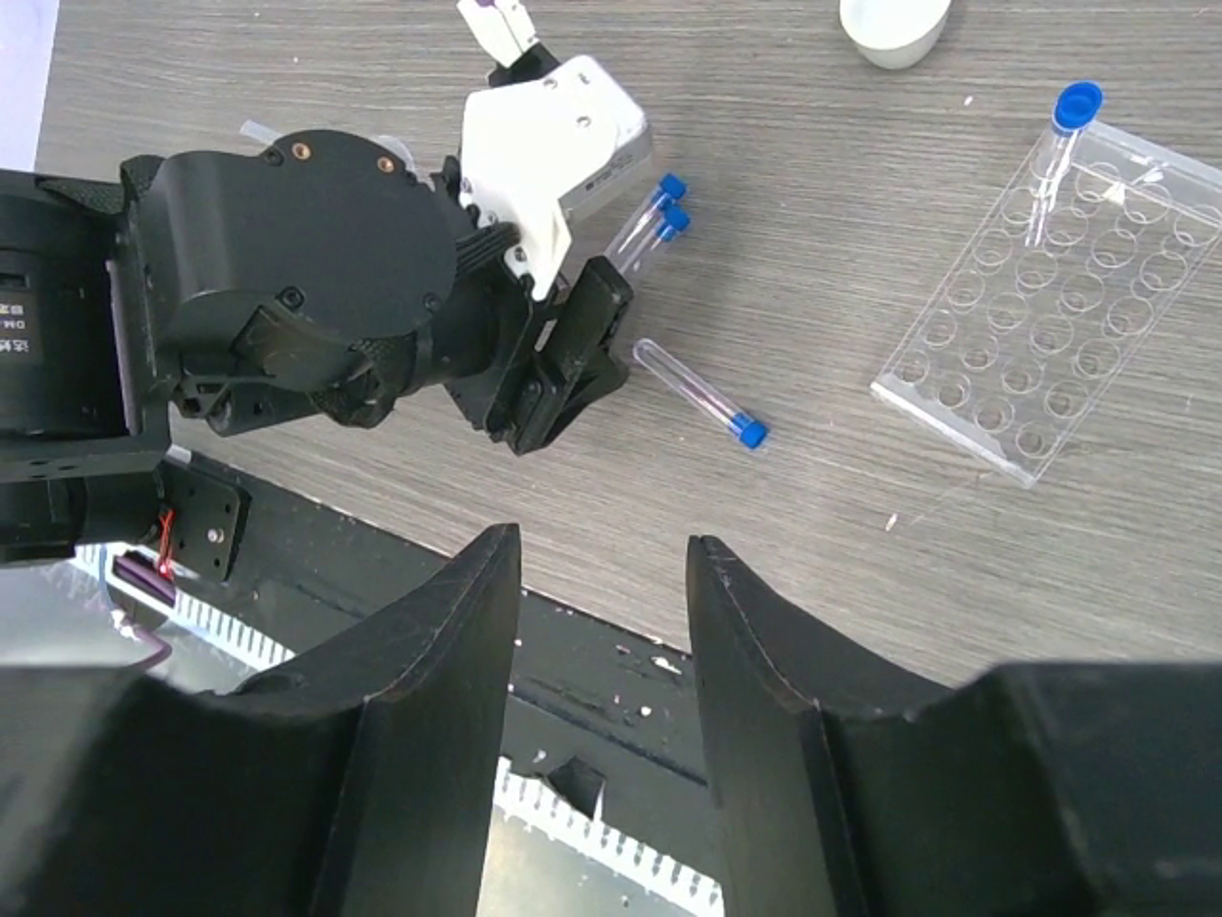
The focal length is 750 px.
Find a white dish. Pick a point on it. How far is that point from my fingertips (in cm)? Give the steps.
Where the fingertips would meet: at (599, 548), depth ≈ 14.9 cm
White dish: at (892, 33), depth ≈ 32.1 cm
Ahead = object depth - fingertip depth = 32.1 - 14.9 = 17.2 cm
Right of the fingertips ≈ 12.4 cm
Down from the fingertips ≈ -20.2 cm
Distance = √(ahead² + right² + down²) = √(17.2² + 12.4² + (-20.2)²) = 29.3 cm
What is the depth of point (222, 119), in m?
0.535
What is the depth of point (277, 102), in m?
0.511
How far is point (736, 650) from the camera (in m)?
0.087
